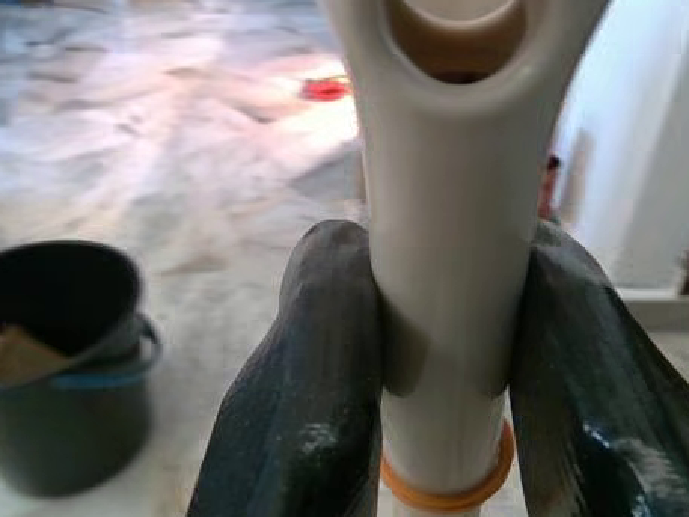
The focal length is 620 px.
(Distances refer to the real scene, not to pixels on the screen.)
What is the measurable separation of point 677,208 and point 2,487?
1099 mm

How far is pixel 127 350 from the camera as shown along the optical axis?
82.2 centimetres

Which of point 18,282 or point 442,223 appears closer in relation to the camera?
point 442,223

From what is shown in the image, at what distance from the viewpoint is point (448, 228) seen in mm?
69

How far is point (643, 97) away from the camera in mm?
939

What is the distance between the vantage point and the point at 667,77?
86.7cm

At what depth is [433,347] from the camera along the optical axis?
0.080 m

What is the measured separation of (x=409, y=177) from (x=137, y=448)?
967 millimetres

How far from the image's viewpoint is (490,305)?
0.078m

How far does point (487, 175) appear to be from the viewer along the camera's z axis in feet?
0.211

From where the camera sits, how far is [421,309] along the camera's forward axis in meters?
0.076

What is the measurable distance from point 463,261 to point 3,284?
965 mm

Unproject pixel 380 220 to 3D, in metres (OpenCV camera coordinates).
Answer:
(0.004, -0.005, 0.073)

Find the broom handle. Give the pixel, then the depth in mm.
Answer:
[462,163], 63 mm

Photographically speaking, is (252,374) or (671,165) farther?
(671,165)

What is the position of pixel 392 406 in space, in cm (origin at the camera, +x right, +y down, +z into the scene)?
(0.7, 2.2, 9.1)

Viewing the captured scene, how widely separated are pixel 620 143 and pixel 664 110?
145mm
